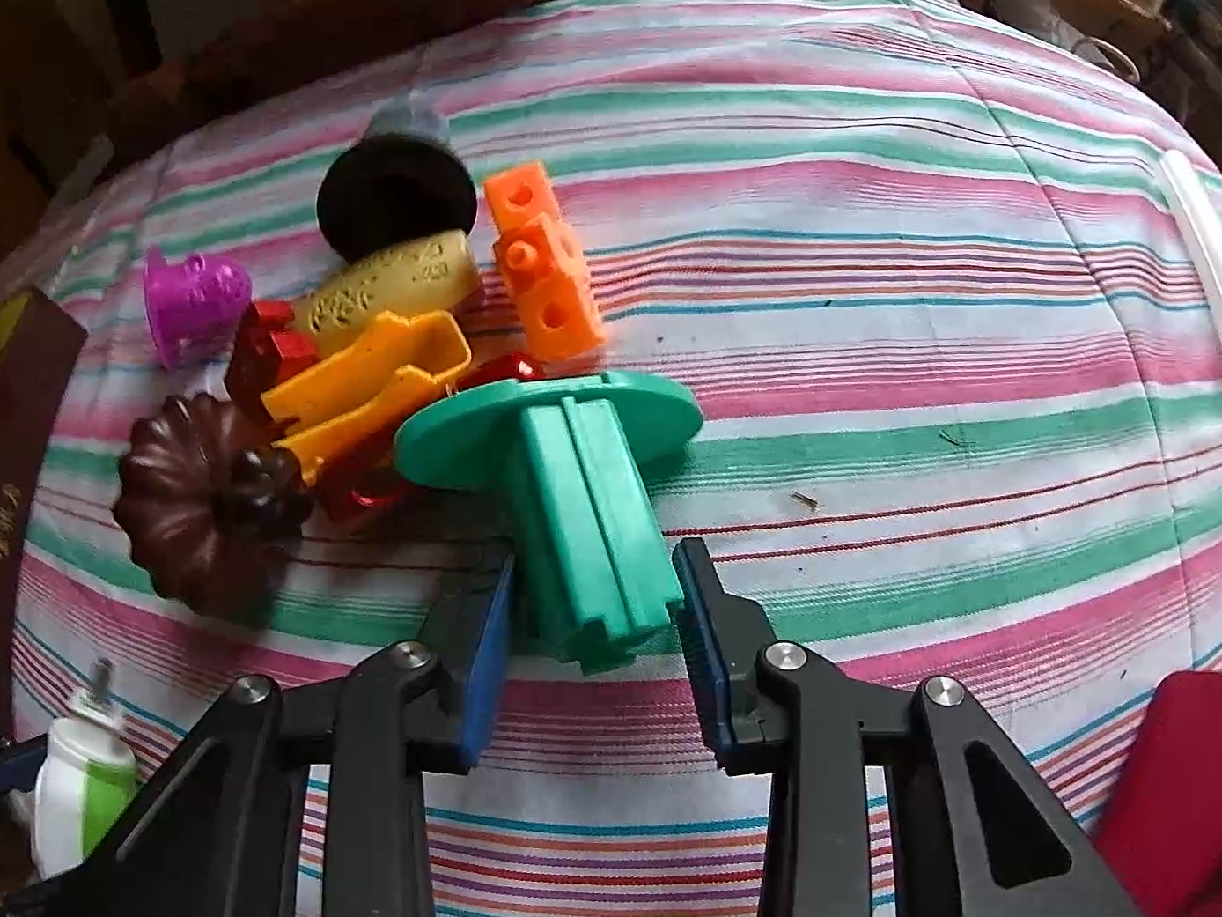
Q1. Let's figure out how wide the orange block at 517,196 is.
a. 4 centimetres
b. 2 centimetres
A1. b. 2 centimetres

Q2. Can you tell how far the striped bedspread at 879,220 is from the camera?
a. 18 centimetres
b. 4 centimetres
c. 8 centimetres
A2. a. 18 centimetres

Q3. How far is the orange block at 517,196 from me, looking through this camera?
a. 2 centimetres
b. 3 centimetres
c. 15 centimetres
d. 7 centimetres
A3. c. 15 centimetres

